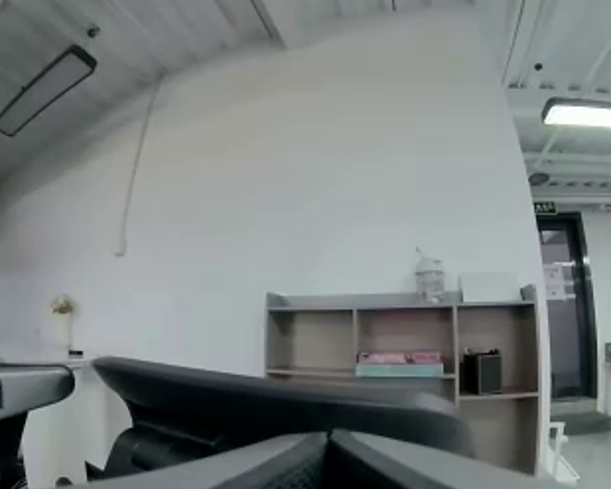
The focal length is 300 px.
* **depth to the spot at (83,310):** 154.7cm
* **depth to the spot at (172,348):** 125.4cm
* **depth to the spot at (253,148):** 140.6cm
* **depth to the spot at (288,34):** 147.4cm
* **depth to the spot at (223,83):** 165.6cm
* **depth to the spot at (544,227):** 318.5cm
